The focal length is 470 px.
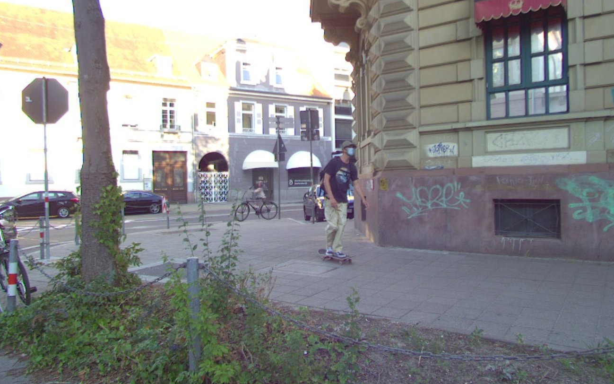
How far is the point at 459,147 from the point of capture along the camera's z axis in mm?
7632

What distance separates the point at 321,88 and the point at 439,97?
33.9m

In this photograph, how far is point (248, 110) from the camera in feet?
127

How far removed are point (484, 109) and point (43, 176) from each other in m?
28.1

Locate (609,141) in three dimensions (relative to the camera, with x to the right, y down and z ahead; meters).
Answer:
(4.10, -0.68, 6.52)

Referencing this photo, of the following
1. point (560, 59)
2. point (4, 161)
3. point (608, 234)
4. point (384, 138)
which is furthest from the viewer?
point (4, 161)

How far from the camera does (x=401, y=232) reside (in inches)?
315

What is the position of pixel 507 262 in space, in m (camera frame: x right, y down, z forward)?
(2.71, 0.92, 6.50)

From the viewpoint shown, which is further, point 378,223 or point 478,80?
point 378,223

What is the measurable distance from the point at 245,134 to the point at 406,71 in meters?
28.9

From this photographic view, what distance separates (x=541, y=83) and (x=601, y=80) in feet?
2.41

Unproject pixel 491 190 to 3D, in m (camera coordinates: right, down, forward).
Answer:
(2.79, -0.02, 7.24)

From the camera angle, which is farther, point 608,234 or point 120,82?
point 120,82

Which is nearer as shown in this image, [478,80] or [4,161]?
[478,80]

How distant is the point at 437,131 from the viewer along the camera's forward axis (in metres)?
7.82

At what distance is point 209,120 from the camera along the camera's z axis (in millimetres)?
39964

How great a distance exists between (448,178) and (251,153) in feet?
96.5

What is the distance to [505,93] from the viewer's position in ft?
24.0

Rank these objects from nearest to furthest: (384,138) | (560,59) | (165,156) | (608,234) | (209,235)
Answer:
1. (608,234)
2. (560,59)
3. (384,138)
4. (209,235)
5. (165,156)

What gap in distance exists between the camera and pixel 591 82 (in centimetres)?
661

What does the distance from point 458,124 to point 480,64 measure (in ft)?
3.07

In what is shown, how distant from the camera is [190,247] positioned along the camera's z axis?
9.36 m

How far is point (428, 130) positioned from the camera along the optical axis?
25.8ft
